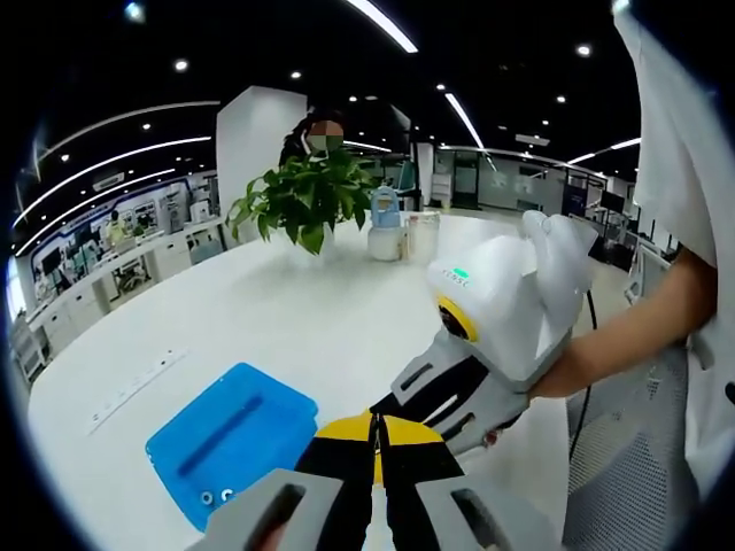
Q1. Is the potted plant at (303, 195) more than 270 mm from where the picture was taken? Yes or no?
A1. yes

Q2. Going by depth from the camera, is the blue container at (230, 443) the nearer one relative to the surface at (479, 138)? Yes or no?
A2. yes

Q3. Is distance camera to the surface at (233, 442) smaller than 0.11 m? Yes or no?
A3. no

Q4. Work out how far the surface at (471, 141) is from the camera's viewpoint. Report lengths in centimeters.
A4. 463.9 cm

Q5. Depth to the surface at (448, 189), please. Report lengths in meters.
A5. 5.324 m

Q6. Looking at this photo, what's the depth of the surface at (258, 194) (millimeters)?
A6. 532 mm

